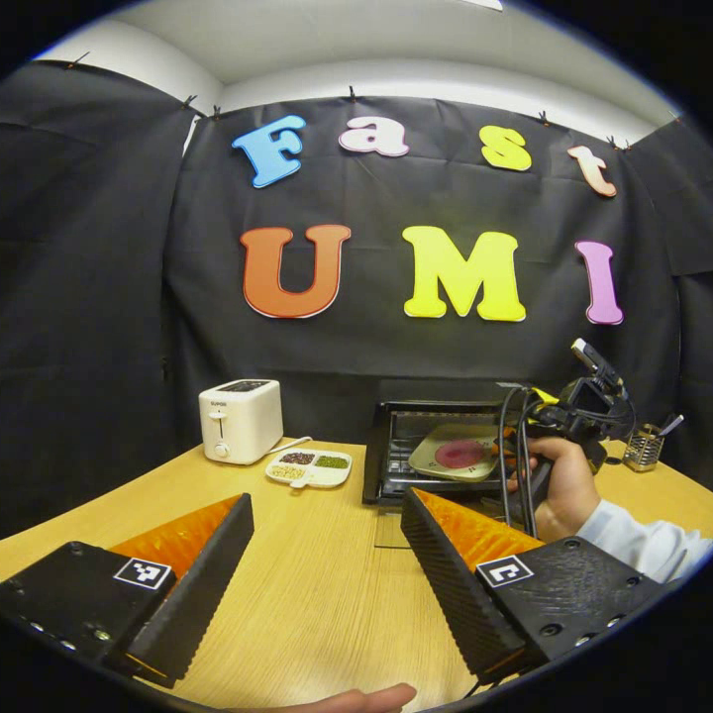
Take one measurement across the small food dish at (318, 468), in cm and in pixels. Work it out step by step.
Physical span ≈ 15.6 cm
Edges: (265, 468), (350, 468)
Span in pixels = 350 - 265 = 85 px
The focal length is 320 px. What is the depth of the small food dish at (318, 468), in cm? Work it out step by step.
Depth = focal length · physical span / span in pixels = 320 · 15.6 / 85 = 58.7 cm
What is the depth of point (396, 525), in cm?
38.4
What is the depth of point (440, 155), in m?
0.73
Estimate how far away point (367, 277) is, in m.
0.78
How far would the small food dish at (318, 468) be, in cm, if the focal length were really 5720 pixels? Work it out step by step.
Depth = focal length · physical span / span in pixels = 5720 · 15.6 / 85 = 1049.8 cm
